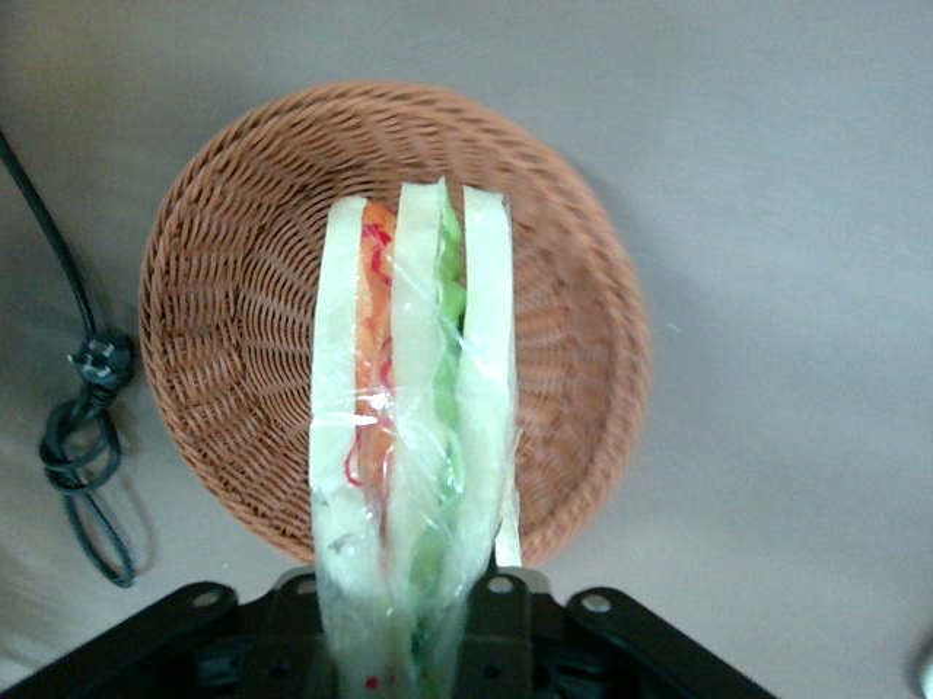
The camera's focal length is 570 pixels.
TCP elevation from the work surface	20.1 cm.
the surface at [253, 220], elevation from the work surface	1.9 cm.
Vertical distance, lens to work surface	33.6 cm.
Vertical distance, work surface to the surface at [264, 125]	5.6 cm.
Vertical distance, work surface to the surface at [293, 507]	3.8 cm.
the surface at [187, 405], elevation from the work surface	4.7 cm.
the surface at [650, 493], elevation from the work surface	0.0 cm.
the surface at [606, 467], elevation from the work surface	5.9 cm.
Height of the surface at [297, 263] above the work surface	1.7 cm.
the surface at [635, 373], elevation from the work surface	5.9 cm.
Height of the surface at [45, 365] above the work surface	0.0 cm.
